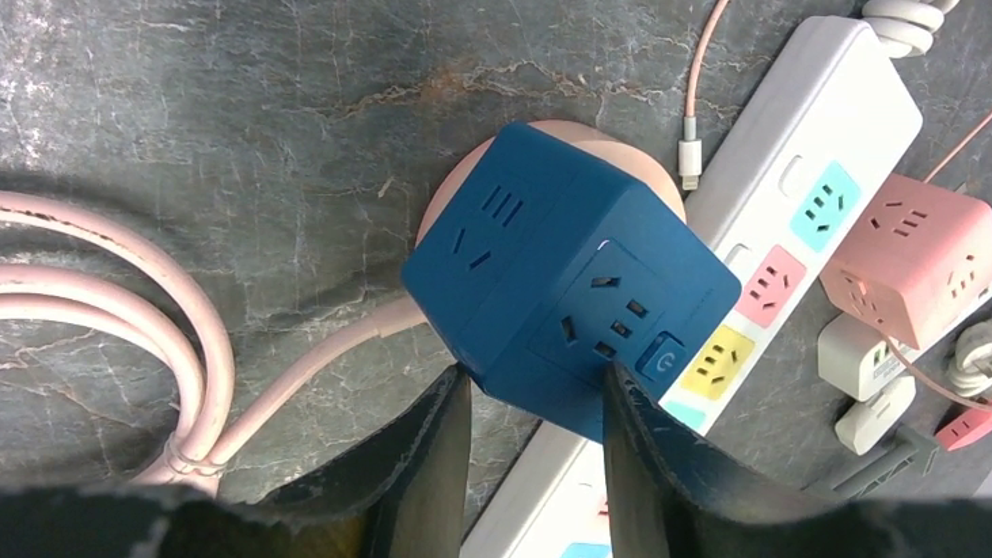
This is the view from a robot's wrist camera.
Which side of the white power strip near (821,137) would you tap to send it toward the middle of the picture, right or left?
right
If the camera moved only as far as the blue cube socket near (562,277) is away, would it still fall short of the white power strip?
yes
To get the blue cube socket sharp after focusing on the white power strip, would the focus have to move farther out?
no
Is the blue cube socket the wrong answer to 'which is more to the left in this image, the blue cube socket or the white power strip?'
no
